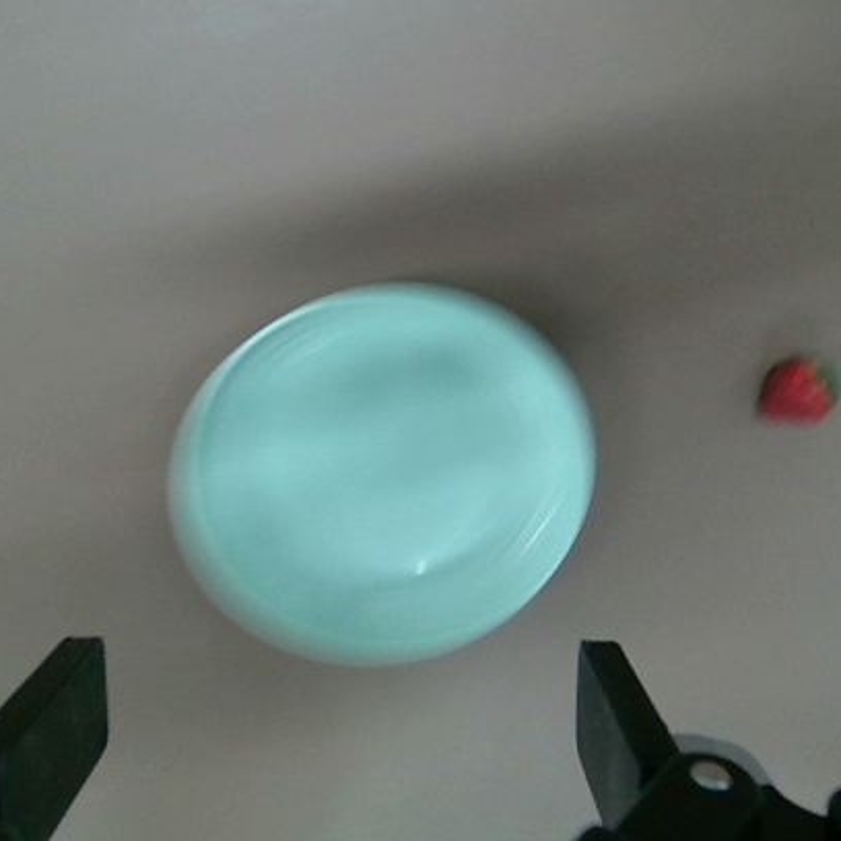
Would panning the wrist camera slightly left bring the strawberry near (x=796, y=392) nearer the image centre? No.
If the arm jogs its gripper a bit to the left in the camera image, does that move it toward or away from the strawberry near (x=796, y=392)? Away from.
